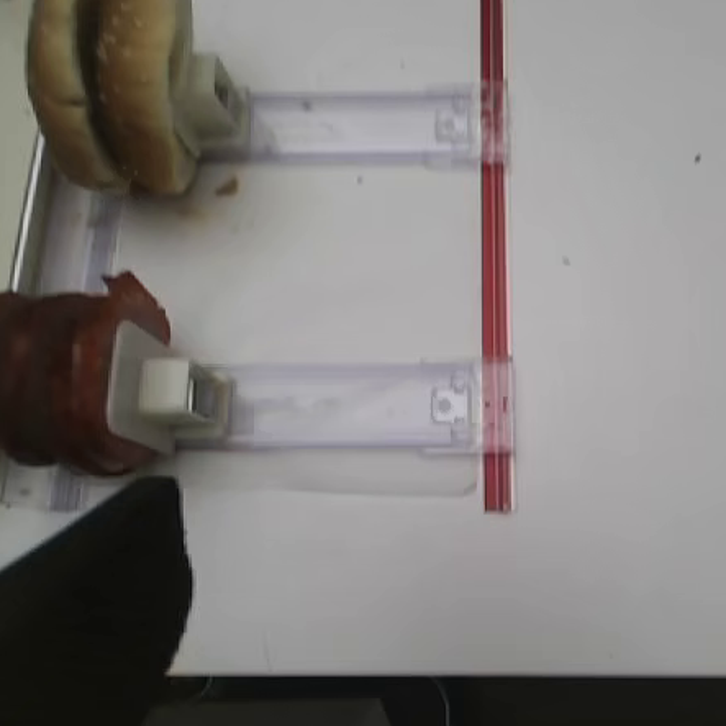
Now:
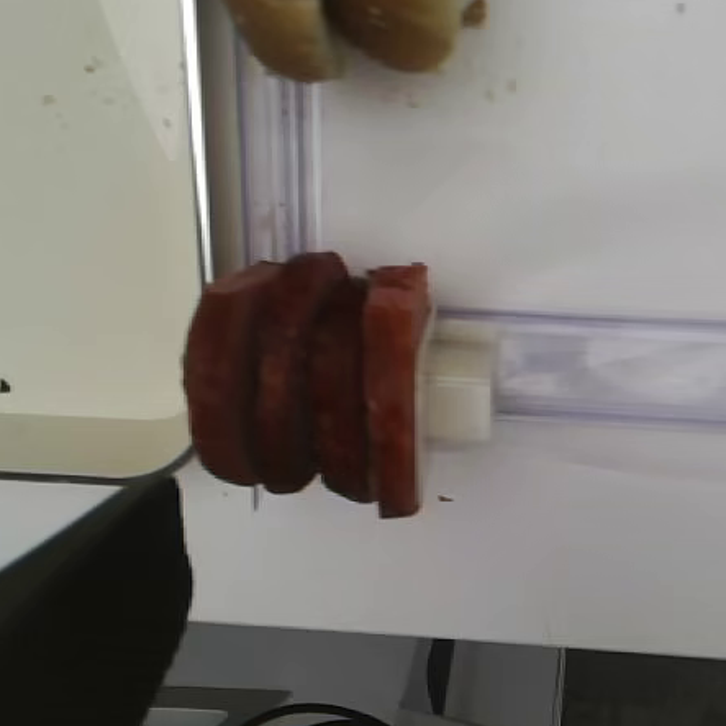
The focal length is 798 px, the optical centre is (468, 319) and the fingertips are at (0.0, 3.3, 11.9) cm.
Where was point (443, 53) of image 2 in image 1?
[165, 154]
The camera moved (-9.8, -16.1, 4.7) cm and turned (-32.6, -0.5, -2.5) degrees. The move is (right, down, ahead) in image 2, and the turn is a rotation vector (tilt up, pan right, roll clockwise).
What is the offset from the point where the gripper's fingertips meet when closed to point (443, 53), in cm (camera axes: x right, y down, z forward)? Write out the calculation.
Same point in image 1: (165, 154)
Lens distortion: small
Corrected for the turn = (165, 154) rotated by (32.6, 0.5, 2.5) degrees = (84, -478)
Parallax in y = -478 − 53 = -531 px
Pixels from centre = -478 − 319 = -797 px
Depth = (focal length × move down − pixels from centre × move ahead) / parallax = (798 × (-16.1) − (-797) × 4.7) / (-531) = (-12847.8 − (-3745.9)) / (-531) = -9101.9 / (-531) = 17.1 cm
Right of the camera = (x − centre x) × depth / focal length = (443 − 468) × 17.1 / 798 = -0.5 cm
Down from the camera = (y − centre y) × depth / focal length = (53 − 319) × 17.1 / 798 = -5.7 cm
From the fingertips = (right, down, depth) − fingertips = (-0.5, -5.7, 17.1) − (0.0, 3.3, 11.9) = (-0.5, -9.0, 5.2) cm
Is that point where the fingertips would close? no
